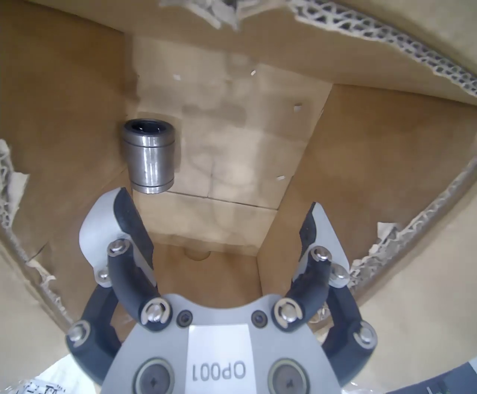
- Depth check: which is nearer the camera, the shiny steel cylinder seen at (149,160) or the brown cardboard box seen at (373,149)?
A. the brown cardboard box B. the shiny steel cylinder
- A
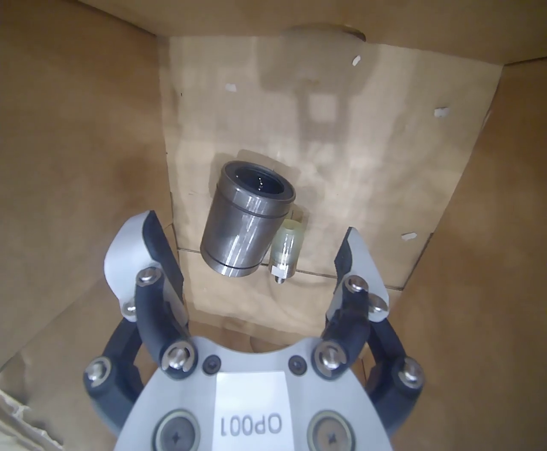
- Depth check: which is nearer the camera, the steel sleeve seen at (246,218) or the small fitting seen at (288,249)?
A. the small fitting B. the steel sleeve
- B
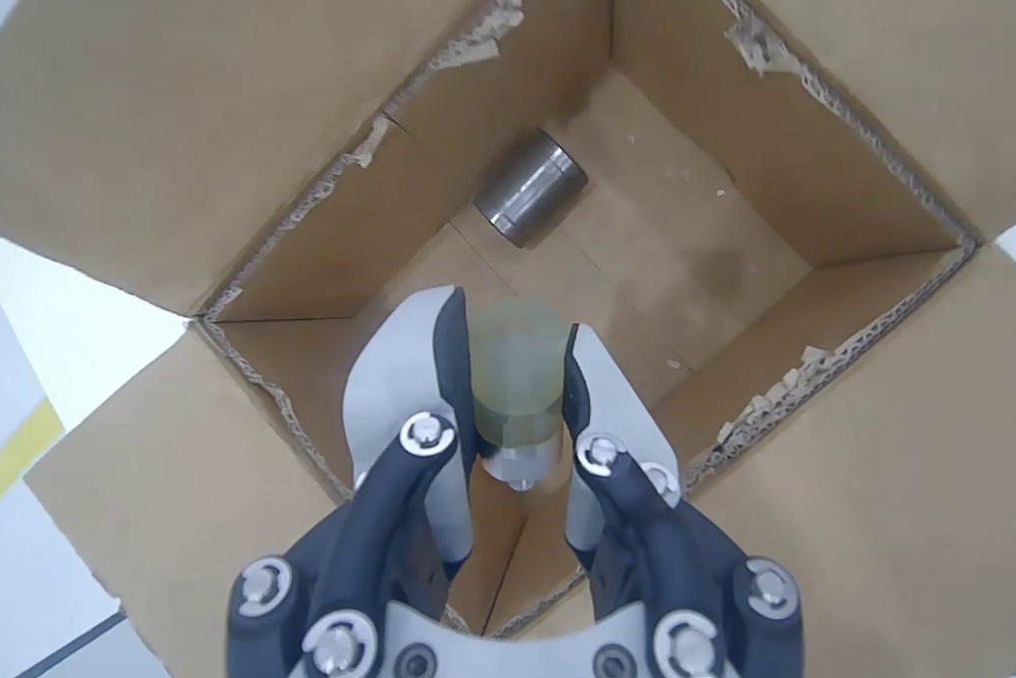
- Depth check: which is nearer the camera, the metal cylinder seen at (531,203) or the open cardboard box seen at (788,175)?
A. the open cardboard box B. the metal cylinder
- A
